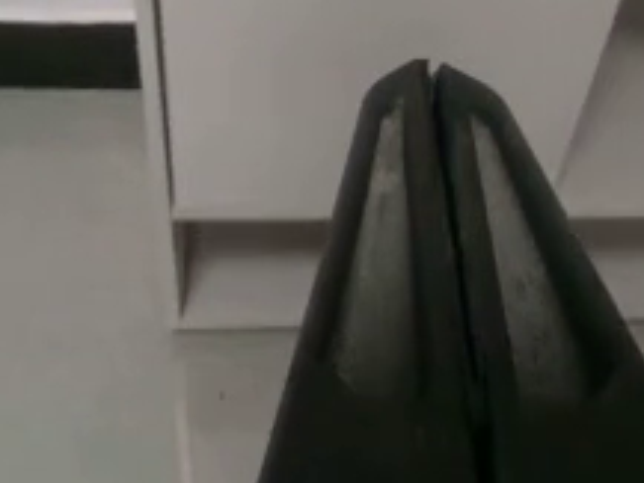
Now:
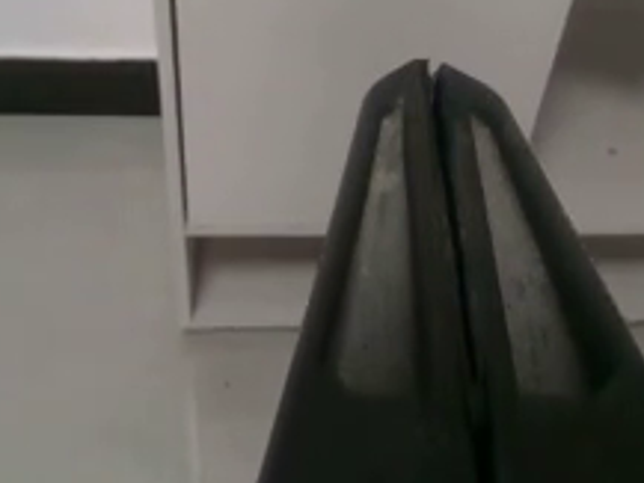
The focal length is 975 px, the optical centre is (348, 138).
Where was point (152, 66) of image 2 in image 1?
[132, 32]
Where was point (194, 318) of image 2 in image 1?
[183, 317]
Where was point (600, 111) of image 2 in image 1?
out of view
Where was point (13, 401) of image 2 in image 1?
out of view
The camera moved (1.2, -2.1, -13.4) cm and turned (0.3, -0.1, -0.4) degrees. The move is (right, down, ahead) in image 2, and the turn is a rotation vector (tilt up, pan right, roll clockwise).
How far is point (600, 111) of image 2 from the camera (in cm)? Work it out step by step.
Same point in image 1: out of view, so can't triangulate
Depth ≈ 95.9 cm
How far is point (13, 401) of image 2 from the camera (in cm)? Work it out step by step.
Same point in image 1: out of view, so can't triangulate
Depth ≈ 85.5 cm
